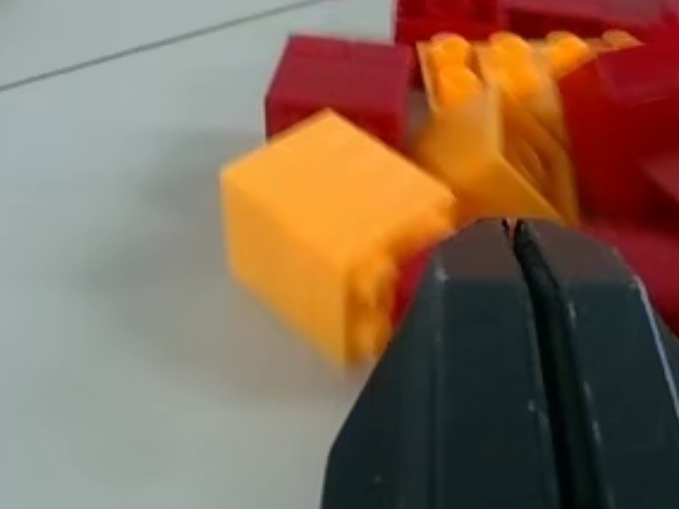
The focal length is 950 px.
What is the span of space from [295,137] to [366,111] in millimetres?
20

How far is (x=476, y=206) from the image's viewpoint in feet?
0.643

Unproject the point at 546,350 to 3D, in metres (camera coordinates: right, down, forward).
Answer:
(0.015, 0.007, 0.070)

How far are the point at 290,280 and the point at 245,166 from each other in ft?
0.084

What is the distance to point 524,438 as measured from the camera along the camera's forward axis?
0.062m

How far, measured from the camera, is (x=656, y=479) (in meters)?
0.059

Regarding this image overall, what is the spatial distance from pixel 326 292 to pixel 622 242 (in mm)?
57

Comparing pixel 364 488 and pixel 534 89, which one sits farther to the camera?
pixel 534 89

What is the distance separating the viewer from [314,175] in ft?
0.628

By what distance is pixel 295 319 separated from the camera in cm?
19.6

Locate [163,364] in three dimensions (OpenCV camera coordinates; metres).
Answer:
(-0.032, 0.020, 0.184)

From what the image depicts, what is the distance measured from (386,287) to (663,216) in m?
0.060

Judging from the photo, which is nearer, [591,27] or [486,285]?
[486,285]

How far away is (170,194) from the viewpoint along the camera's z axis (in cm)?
22.2

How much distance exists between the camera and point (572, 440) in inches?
2.47

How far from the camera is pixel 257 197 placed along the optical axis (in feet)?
0.617

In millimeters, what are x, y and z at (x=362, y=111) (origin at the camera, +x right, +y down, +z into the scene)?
(5, -32, 211)

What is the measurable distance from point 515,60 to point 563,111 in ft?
0.074

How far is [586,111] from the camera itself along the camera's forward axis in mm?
196

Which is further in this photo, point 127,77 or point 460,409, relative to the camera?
point 127,77

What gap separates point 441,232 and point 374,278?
0.018 meters
